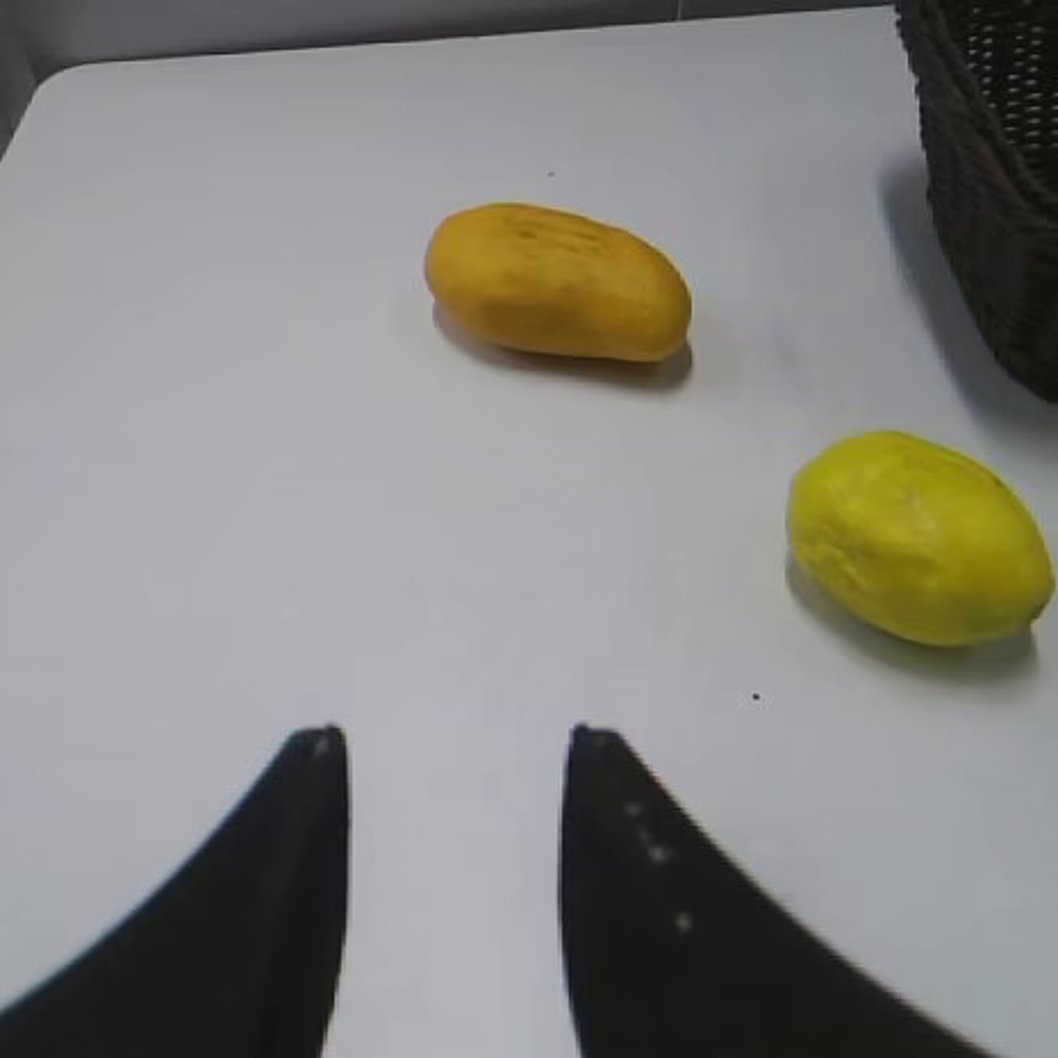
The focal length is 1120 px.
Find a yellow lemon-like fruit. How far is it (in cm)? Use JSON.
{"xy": [918, 540], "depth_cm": 32.9}
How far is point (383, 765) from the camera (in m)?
0.352
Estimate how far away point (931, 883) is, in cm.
31.8
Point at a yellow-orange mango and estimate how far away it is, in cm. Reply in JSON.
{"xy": [558, 283], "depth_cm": 42.3}
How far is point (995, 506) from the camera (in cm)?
33.3
